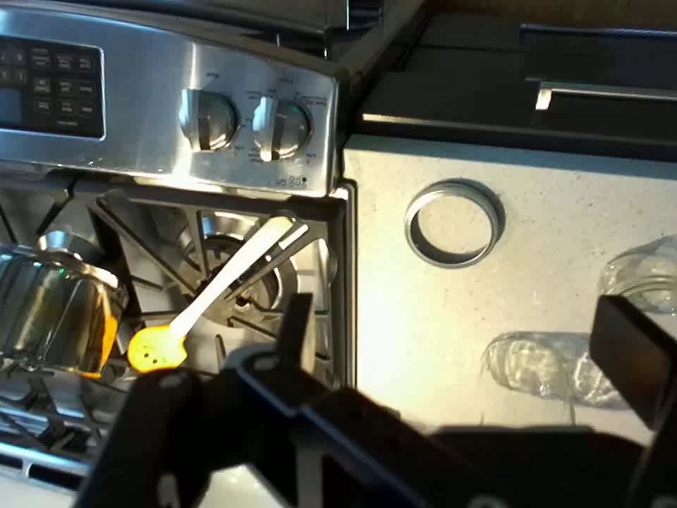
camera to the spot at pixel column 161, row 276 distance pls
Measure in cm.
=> 59.0
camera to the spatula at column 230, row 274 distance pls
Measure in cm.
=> 52.6
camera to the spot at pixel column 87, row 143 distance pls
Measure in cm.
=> 49.6
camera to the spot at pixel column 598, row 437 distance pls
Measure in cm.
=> 9.3
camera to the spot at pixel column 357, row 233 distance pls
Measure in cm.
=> 50.9
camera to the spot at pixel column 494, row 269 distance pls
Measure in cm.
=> 49.7
